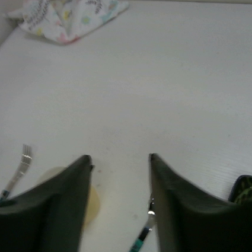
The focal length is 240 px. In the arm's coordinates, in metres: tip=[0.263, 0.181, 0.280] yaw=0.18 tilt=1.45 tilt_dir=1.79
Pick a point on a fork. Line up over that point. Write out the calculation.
Fork: pixel (20, 165)
Where the gripper would land: (172, 228)
Gap right in the picture ≈ -0.305 m
Gap up in the picture ≈ 0.138 m
Picture right, in the arm's axes = (cos(yaw), sin(yaw)) = (cos(0.18), sin(0.18)) = (0.984, 0.179)
Picture up, in the arm's axes = (-sin(yaw), cos(yaw)) = (-0.179, 0.984)
Move = gap right · picture right + gap up · picture up = -0.305 · (0.984, 0.179) + 0.138 · (-0.179, 0.984) = (-0.325, 0.081) m
New position = tip + move = (0.263, 0.181) + (-0.325, 0.081) = (-0.062, 0.262) m
Length of the move = √((-0.325)² + 0.081²) = 0.335 m
Lined up to begin with (within 0.02 m)? 0.335 ≥ 0.02, so no
